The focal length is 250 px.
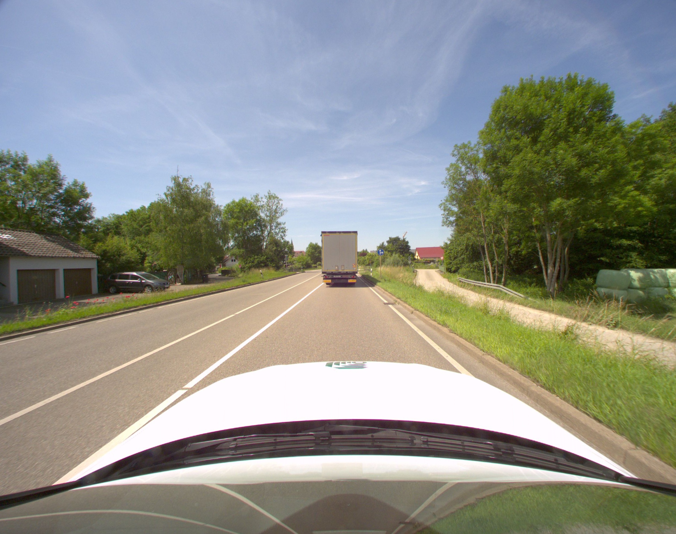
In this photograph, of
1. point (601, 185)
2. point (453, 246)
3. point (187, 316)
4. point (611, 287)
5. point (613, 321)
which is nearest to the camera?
point (187, 316)

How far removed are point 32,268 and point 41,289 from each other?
1.60 metres

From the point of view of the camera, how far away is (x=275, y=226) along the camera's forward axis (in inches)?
2244

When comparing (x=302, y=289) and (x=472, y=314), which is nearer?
(x=472, y=314)

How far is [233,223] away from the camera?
4295 centimetres

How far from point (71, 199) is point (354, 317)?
32.2m

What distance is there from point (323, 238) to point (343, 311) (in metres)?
9.79

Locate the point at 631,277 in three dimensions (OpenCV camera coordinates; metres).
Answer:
(19.17, 0.78, 16.79)

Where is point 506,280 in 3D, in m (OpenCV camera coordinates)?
(16.05, 1.47, 24.76)

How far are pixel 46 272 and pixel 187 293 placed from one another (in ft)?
43.4

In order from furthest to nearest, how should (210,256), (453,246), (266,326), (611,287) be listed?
1. (453,246)
2. (210,256)
3. (611,287)
4. (266,326)

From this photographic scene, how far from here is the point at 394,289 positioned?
12.5 meters

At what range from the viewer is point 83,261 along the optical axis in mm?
19865

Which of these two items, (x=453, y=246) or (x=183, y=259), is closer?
(x=183, y=259)

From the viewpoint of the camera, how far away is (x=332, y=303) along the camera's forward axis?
10270 millimetres

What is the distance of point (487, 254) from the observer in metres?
26.8

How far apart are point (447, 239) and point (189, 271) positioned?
35683mm

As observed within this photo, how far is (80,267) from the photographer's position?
19540 mm

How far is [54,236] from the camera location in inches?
802

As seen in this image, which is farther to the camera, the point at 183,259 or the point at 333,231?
the point at 183,259

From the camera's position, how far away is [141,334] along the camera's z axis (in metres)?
5.85

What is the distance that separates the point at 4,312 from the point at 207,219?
64.6 ft

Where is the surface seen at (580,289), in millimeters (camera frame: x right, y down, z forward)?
(19211, 1906, 20450)
